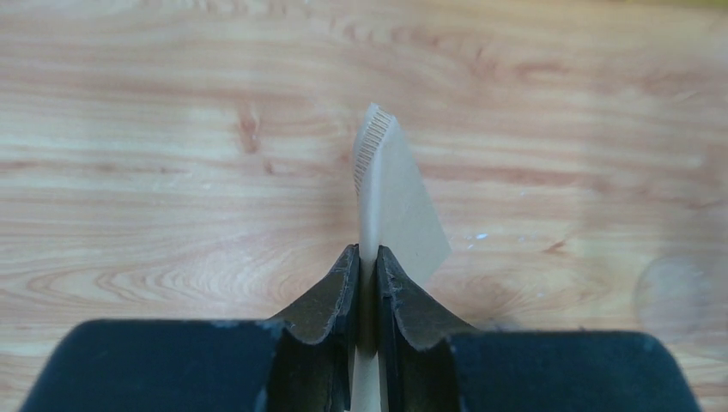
Query: what is distance of the filter seen at <391, 192> to the camera
Result: 14.3 cm.
Query: Which sits further from the lens, the spot at pixel <494, 366> or the spot at pixel <191, 161>?
Result: The spot at pixel <191, 161>.
Query: Identify the one closer to the camera: the spot at pixel <458, 167> or the spot at pixel <151, 221>.
Result: The spot at pixel <151, 221>.
Query: What's the camera's distance to the spot at pixel <404, 48>?
Result: 30.8 cm.
Query: Tell me how far into the scene the spot at pixel <183, 302> sits, measured from the camera.
Result: 27.7 cm.
Query: what depth is the spot at pixel <324, 155> at
Result: 29.6 cm.
